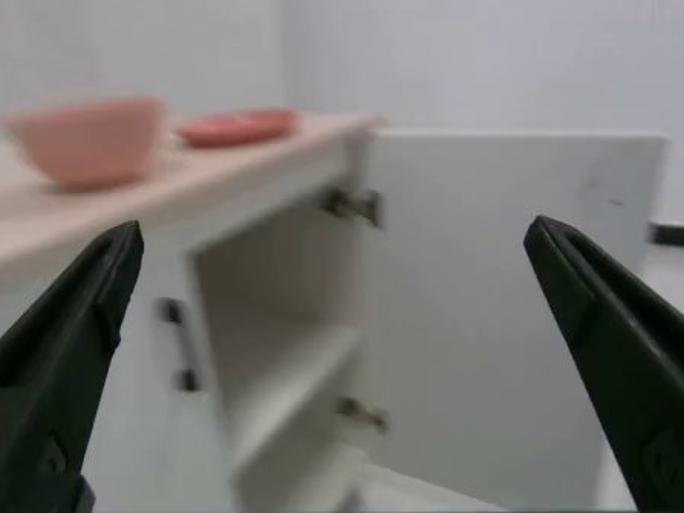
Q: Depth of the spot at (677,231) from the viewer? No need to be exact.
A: About 193 cm.
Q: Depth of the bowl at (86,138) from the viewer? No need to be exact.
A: About 44 cm.
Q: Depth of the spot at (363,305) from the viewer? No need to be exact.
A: About 87 cm.
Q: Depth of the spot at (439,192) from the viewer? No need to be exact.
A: About 77 cm.
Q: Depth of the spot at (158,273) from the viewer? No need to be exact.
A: About 47 cm.
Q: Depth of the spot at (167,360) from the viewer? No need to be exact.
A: About 50 cm.
